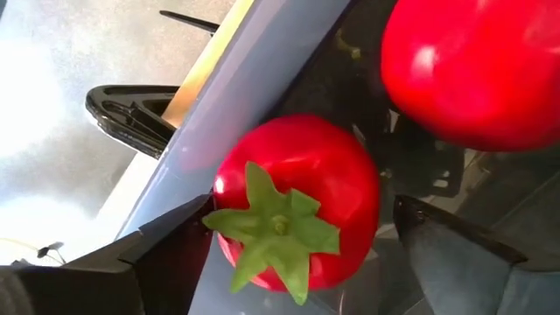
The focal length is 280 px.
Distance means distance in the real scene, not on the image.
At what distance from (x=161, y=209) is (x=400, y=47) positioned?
0.099m

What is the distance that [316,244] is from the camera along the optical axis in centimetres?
8.9

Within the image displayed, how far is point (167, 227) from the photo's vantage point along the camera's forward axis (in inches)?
2.93

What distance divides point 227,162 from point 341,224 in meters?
0.044

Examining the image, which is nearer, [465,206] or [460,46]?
[460,46]

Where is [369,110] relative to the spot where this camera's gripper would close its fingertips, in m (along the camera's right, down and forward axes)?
(0.032, -0.043, 0.027)

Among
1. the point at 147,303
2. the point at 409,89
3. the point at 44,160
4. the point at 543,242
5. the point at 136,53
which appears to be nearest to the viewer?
the point at 147,303

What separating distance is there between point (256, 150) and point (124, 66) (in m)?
1.245

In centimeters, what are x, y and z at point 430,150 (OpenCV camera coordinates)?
(7.0, -0.5, 13.4)

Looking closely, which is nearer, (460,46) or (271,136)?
(460,46)

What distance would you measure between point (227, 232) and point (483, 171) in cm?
12.0

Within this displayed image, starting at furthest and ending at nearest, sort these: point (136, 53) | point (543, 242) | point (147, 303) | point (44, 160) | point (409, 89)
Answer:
point (44, 160)
point (136, 53)
point (543, 242)
point (409, 89)
point (147, 303)

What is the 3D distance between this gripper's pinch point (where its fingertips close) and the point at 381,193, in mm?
53

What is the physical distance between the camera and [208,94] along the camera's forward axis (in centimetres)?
7.7

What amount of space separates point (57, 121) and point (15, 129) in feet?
0.896

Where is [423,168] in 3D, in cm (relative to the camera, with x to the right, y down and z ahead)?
(6.9, 0.4, 13.7)

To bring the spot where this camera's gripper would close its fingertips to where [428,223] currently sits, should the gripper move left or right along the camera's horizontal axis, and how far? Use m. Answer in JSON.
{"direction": "right", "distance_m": 0.034}

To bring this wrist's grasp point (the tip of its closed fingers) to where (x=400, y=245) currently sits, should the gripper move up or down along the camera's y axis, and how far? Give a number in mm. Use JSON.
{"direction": "down", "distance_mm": 26}

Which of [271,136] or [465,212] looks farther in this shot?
[465,212]

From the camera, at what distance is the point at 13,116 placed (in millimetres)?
1324

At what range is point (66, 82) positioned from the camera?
120.5cm

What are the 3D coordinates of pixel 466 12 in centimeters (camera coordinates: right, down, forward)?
(4.5, -3.5, 6.7)

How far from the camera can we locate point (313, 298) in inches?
6.58

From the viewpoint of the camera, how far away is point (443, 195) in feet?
0.451

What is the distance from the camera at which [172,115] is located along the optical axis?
0.521ft

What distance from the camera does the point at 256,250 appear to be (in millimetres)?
90
